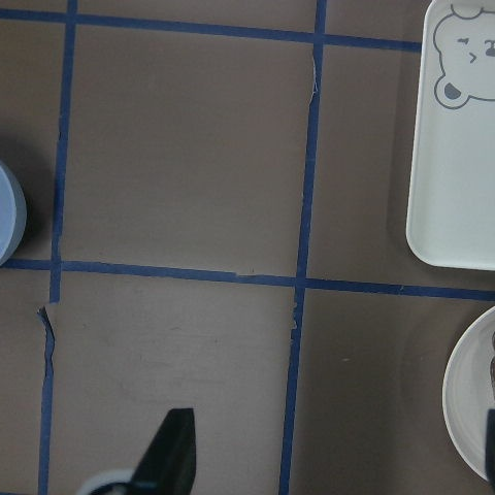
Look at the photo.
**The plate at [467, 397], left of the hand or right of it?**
right

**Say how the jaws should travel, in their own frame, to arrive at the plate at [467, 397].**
right: 0.151 metres, down: 0.124 metres, forward: 0.302 metres

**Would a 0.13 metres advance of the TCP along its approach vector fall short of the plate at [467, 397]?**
yes

